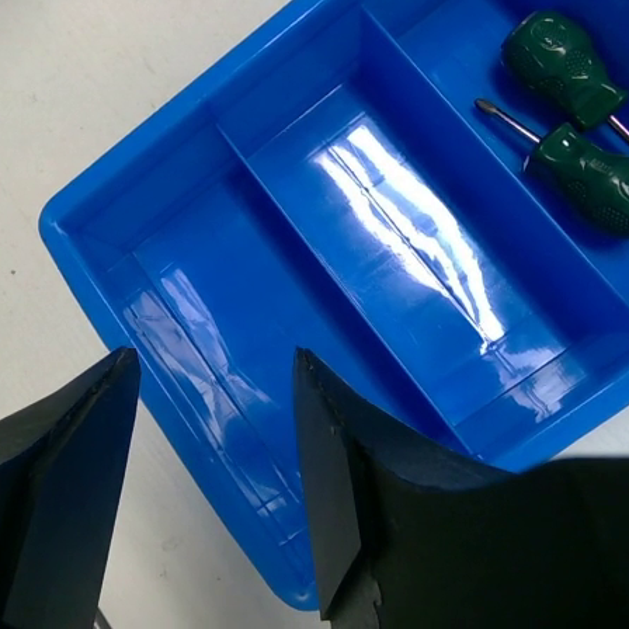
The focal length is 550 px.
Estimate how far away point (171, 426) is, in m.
0.217
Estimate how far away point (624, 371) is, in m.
0.189
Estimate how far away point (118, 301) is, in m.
0.245
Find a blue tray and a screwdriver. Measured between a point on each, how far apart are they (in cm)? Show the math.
Blue tray: pixel (323, 200), depth: about 29.3 cm
Screwdriver: pixel (617, 190), depth: about 23.4 cm
Difference across the image: about 11.8 cm
Depth difference = 29.3 - 23.4 = 5.9 cm
Distance = sqrt(difference across the image^2 + depth difference^2) = sqrt(11.8^2 + 5.9^2) = 13.2 cm
